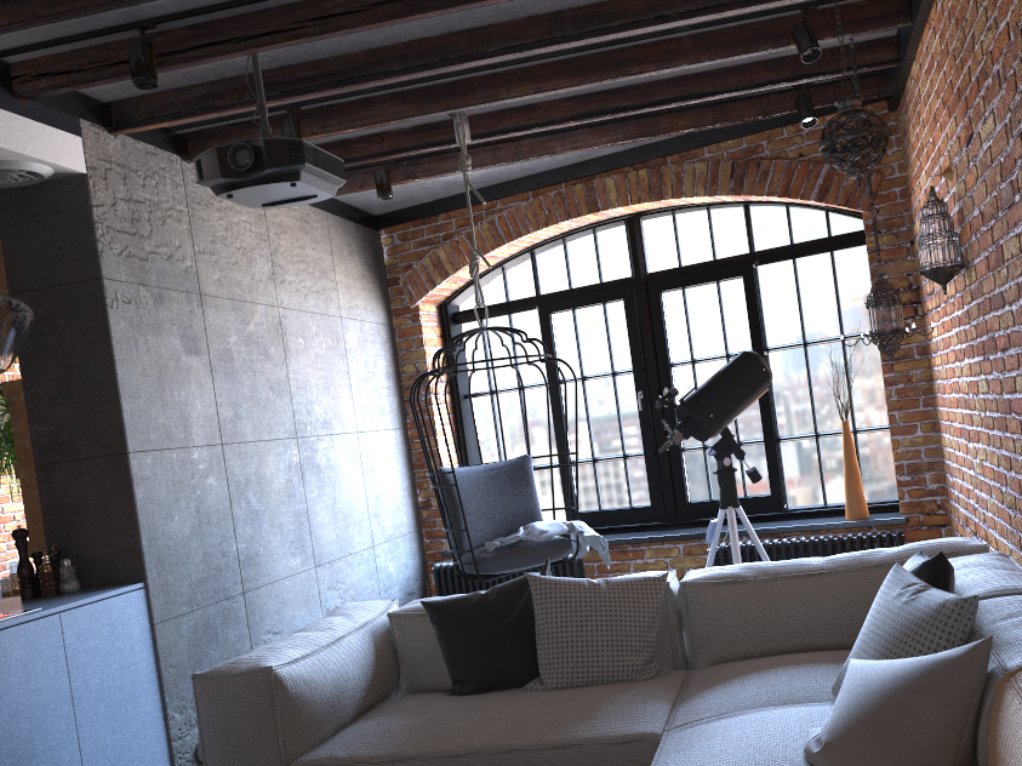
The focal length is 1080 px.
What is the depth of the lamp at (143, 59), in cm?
357.1
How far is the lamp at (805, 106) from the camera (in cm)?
524.9
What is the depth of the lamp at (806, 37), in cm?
420.5
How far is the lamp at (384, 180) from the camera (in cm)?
563.1
